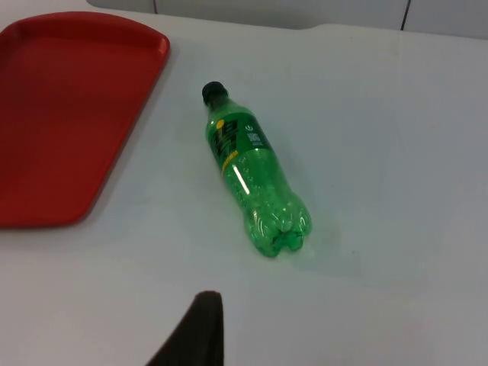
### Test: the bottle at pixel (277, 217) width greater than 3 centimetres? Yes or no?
yes

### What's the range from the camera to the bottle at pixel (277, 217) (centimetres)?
43.7 centimetres, roughly.

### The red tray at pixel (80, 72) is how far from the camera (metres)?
That's 0.650 metres.

